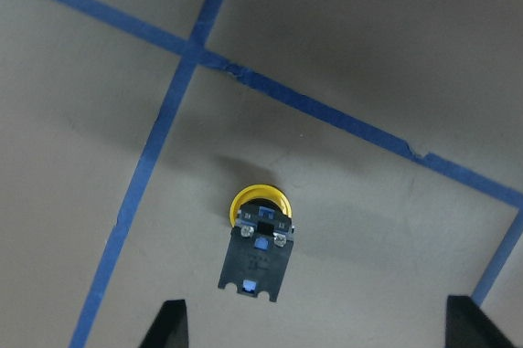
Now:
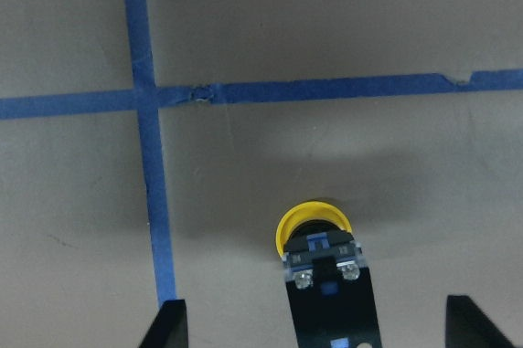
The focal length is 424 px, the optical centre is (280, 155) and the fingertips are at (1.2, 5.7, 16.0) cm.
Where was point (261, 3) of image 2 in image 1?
[309, 28]
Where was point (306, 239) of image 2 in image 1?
[258, 208]
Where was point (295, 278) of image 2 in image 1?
[242, 227]
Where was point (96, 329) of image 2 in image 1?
[63, 203]
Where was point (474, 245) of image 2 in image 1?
[371, 274]
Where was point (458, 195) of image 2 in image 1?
[377, 233]
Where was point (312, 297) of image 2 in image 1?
[247, 245]
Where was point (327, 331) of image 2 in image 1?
[246, 272]
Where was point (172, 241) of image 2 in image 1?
[155, 165]
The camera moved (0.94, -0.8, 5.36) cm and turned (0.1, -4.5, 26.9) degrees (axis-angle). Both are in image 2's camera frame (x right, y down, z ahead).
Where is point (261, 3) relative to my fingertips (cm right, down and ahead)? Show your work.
Same point in image 1: (309, 28)
Lens distortion: small
With the camera's turn undone = (309, 28) rotated by (-0.1, 4.5, -26.9) degrees = (281, 21)
Shift in x = 281 - 261 = 20 px
Pixels from centre = 281 - 280 = 1 px
Depth = (focal length · move right - pixels from centre · move ahead) / shift = (424 · 0.94 - 1 · 5.36) / 20 = (398.56 - 5.36) / 20 = 393.2 / 20 = 19.7 cm
Right of the camera = (x - centre x) · depth / focal length = (261 - 280) · 19.7 / 424 = -0.9 cm
Down from the camera = (y - centre y) · depth / focal length = (3 - 155) · 19.7 / 424 = -7.1 cm
From the fingertips = (right, down, depth) - fingertips = (-0.9, -7.1, 19.7) - (1.2, 5.7, 16.0) = (-2.1, -12.8, 3.7) cm
Is that point where the fingertips would close? no
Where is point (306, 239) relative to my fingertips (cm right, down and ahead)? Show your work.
Same point in image 1: (258, 208)
Lens distortion: small
With the camera's turn undone = (258, 208) rotated by (-0.1, 4.5, -26.9) degrees = (317, 205)
Shift in y = 205 - 239 = -34 px
Pixels from centre = 205 - 155 = 50 px
Depth = (focal length · move down - pixels from centre · move ahead) / shift = (424 · (-0.8) - 50 · 5.36) / (-34) = (-339.2 - 268) / (-34) = -607.2 / (-34) = 17.9 cm
Right of the camera = (x - centre x) · depth / focal length = (306 - 280) · 17.9 / 424 = 1.1 cm
Down from the camera = (y - centre y) · depth / focal length = (239 - 155) · 17.9 / 424 = 3.5 cm
From the fingertips = (right, down, depth) - fingertips = (1.1, 3.5, 17.9) - (1.2, 5.7, 16.0) = (-0.1, -2.2, 1.9) cm
Is that point where the fingertips would close? no
